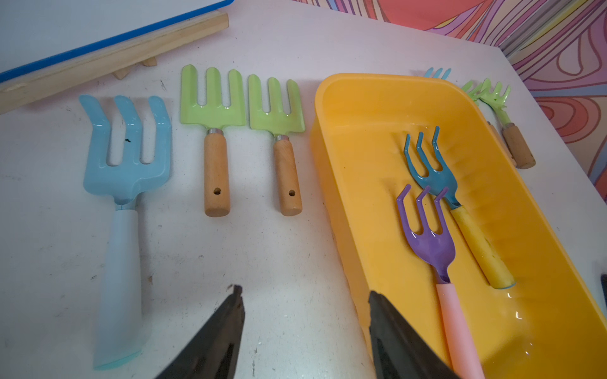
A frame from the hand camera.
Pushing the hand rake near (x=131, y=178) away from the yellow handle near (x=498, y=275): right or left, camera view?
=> left
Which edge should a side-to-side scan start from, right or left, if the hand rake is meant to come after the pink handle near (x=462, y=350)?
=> right
